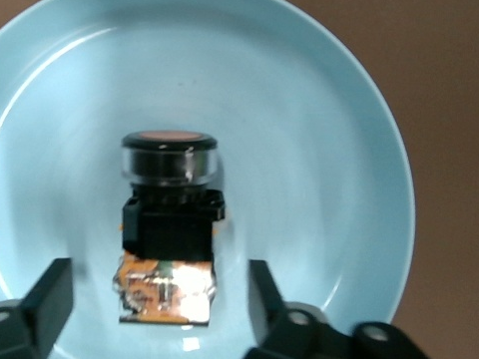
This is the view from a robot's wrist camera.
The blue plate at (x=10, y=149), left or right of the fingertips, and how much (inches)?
left 2.4 inches

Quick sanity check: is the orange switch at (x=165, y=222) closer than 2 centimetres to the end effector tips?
nope

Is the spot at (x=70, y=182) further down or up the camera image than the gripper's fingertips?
up

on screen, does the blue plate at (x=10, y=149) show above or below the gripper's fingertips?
above

